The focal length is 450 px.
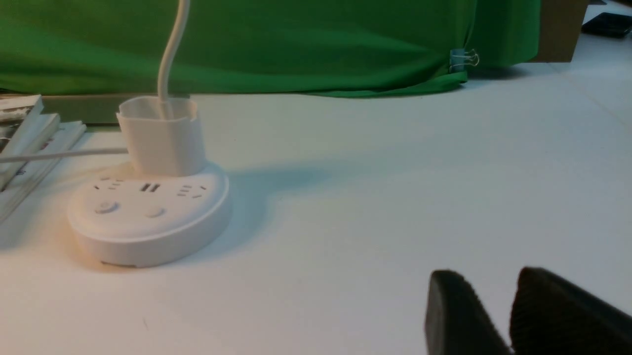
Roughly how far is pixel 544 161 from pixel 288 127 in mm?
281

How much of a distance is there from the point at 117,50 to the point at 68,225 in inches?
12.17

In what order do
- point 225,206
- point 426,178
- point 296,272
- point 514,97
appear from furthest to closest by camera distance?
point 514,97 → point 426,178 → point 225,206 → point 296,272

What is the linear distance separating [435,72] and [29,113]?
0.49m

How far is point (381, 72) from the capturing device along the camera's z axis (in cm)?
62.2

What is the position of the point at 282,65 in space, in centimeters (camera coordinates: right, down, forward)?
(-5.9, -16.7, 62.2)

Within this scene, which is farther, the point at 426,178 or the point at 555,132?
the point at 555,132

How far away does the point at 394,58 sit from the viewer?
614mm

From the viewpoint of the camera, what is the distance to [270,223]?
38.3cm

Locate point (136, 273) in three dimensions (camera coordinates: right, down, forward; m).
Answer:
(-0.141, 0.066, 0.337)

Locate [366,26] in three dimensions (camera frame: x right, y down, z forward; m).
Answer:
(0.055, -0.211, 0.594)

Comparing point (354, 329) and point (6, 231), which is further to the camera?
point (6, 231)

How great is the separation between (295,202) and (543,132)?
29.2 centimetres

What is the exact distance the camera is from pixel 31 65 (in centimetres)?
59.1

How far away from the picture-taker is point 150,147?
15.12 inches

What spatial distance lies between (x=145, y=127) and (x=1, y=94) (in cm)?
38.7

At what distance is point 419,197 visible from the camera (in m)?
0.41

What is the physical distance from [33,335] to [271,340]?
0.16 meters

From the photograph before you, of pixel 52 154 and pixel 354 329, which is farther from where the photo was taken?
pixel 52 154

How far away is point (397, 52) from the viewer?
0.61 metres

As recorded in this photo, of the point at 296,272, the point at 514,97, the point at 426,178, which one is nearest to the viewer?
the point at 296,272

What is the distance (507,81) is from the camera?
622 mm

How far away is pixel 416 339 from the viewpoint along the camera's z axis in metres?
0.28
